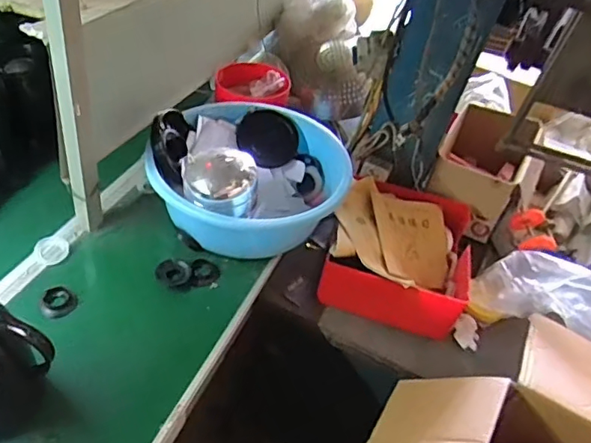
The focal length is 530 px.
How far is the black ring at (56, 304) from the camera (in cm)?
90.7
